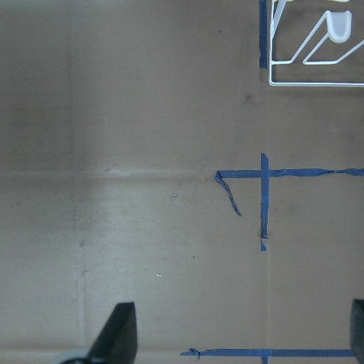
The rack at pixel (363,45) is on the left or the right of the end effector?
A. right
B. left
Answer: A
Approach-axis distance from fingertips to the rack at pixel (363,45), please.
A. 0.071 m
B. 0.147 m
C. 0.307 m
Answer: C
